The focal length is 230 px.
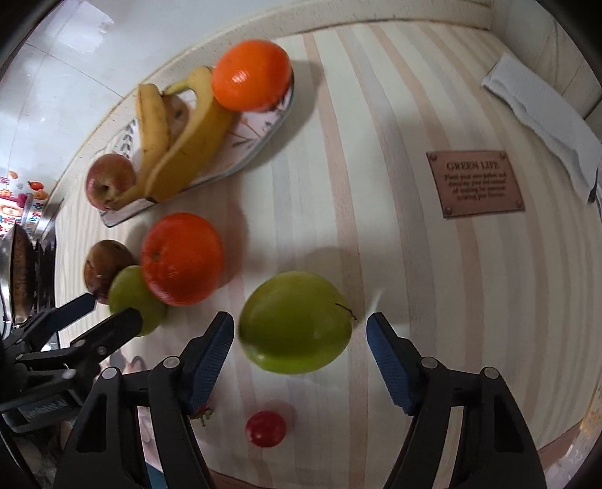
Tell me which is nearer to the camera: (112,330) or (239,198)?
(112,330)

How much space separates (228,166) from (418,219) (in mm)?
133

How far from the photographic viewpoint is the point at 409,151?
13.7 centimetres

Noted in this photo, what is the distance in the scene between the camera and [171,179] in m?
0.143

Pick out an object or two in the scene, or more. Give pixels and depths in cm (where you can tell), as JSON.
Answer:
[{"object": "folded white cloth", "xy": [541, 113]}, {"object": "brown tag", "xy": [476, 184], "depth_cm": 12.0}]

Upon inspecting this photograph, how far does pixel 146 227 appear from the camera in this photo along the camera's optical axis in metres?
0.204

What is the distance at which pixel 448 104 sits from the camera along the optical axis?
0.129 metres

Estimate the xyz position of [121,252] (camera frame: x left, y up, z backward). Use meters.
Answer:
(0.173, 0.002, -0.177)

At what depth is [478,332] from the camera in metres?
0.111

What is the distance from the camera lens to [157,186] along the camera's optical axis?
0.457ft

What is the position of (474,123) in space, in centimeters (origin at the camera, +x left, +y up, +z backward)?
(-13.7, 10.3, -12.2)

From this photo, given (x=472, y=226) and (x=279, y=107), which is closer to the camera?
(x=472, y=226)

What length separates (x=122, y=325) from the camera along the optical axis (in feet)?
0.314

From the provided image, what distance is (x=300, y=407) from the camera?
0.139 m

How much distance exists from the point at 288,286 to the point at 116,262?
0.580 ft

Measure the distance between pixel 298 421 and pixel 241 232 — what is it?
0.484 ft

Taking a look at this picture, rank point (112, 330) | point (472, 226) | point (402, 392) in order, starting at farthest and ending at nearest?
point (472, 226)
point (112, 330)
point (402, 392)

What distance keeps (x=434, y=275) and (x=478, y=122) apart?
13.1 cm
